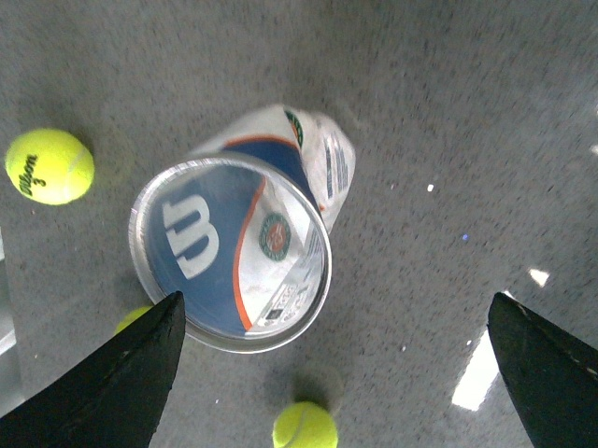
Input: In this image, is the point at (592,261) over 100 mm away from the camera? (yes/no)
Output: yes
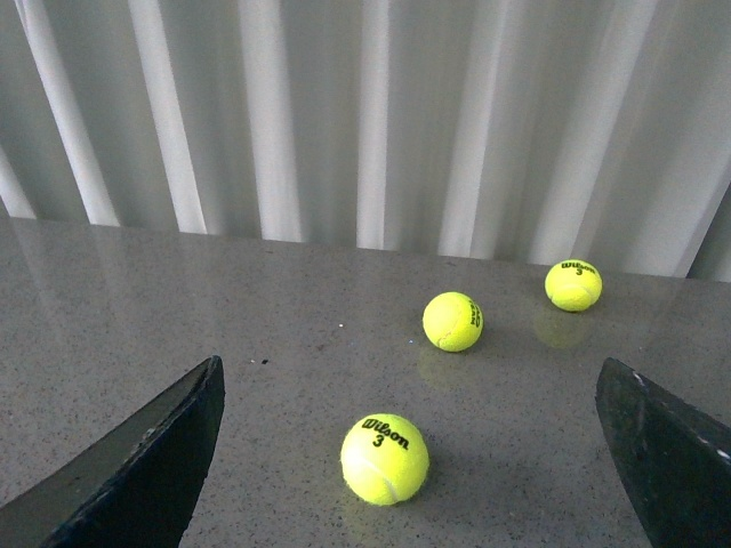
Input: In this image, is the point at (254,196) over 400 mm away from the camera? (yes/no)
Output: yes
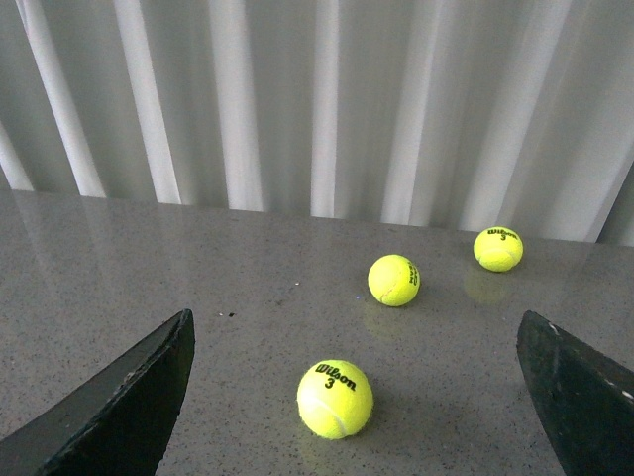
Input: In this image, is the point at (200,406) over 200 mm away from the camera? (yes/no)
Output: yes
